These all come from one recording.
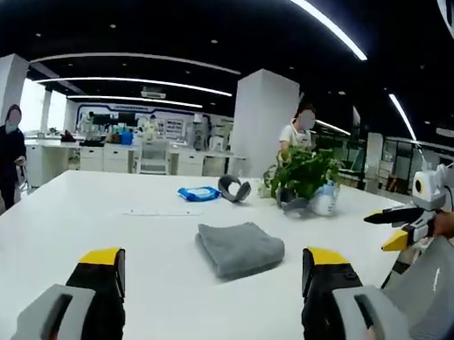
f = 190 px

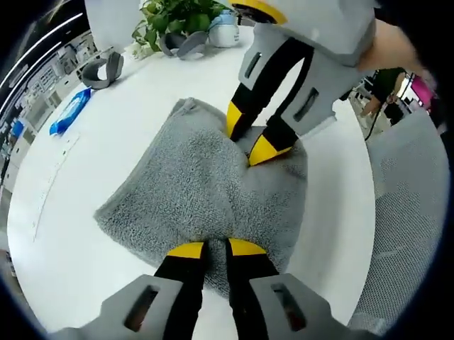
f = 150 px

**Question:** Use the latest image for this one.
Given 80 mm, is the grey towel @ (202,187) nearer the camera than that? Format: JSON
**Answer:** {"value": false}

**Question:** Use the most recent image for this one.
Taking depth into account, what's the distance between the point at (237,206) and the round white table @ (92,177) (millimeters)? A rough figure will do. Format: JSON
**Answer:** {"value_mm": 209}

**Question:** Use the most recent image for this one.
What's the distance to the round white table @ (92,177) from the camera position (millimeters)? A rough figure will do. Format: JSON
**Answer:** {"value_mm": 162}

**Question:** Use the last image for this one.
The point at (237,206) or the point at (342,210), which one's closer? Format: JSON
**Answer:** {"value": "point at (237,206)"}

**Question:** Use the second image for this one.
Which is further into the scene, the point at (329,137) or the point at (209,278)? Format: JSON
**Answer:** {"value": "point at (329,137)"}

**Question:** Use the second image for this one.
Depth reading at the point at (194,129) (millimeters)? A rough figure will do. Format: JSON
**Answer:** {"value_mm": 143}

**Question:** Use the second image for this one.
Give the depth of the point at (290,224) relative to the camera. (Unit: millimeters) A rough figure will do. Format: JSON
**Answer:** {"value_mm": 108}

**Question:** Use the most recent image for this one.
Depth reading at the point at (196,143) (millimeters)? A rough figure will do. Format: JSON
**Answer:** {"value_mm": 134}

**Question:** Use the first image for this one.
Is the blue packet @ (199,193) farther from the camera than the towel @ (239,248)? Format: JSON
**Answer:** {"value": true}

